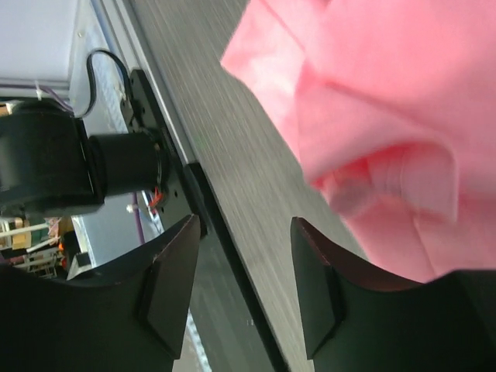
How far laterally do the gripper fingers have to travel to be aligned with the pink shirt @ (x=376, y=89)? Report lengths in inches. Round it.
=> 2 inches to the right.
